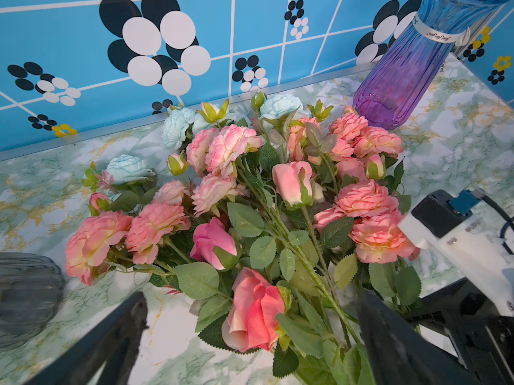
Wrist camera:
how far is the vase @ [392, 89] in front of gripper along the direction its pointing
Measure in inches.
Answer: about 12.7 in
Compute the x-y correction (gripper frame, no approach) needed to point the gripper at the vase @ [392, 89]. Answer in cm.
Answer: right by 24.1 cm; up by 5.3 cm
